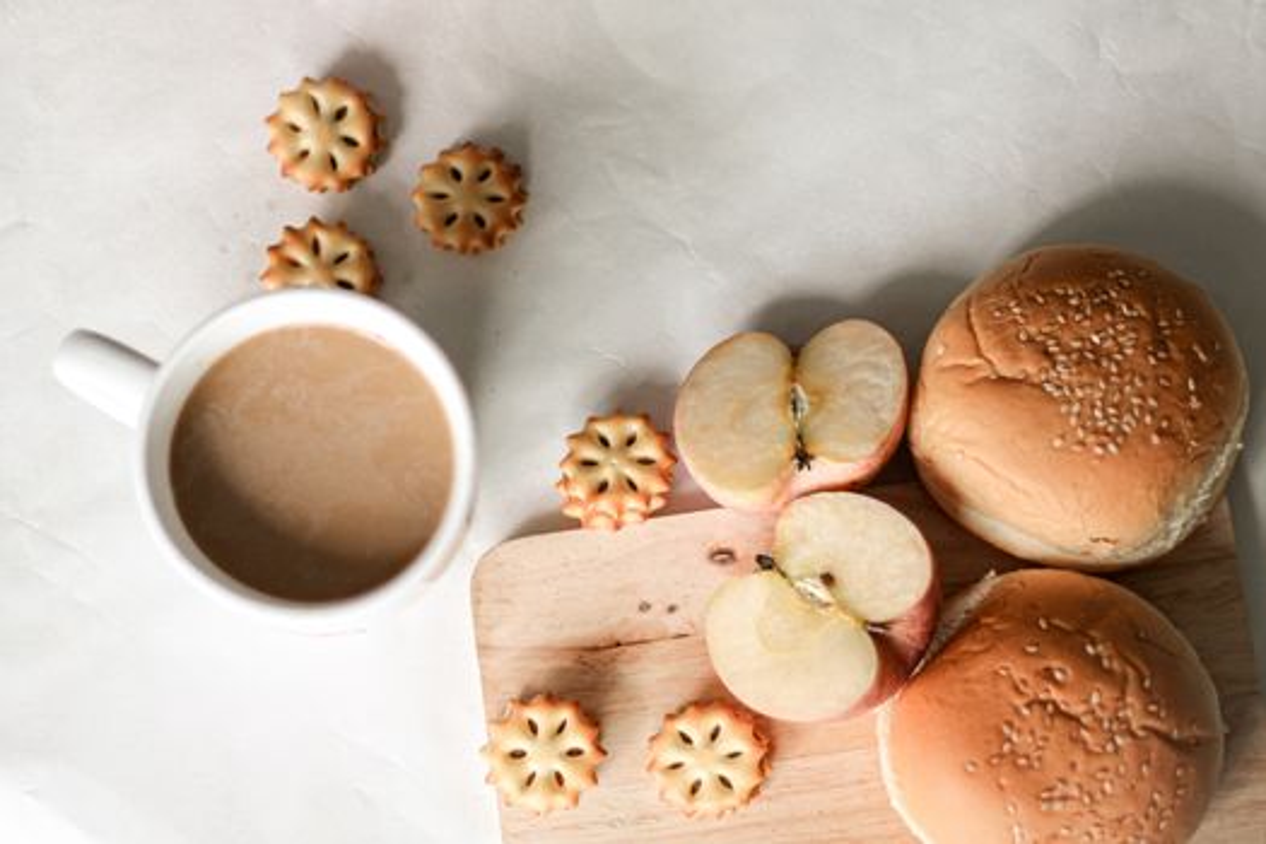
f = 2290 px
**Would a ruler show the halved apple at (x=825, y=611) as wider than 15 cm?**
no

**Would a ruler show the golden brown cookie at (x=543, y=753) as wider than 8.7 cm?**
no

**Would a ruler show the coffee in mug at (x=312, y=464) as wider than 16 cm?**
no

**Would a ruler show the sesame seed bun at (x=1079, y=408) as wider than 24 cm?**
no

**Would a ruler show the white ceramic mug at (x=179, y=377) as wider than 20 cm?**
no

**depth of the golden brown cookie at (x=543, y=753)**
Estimated at 68.5 cm.

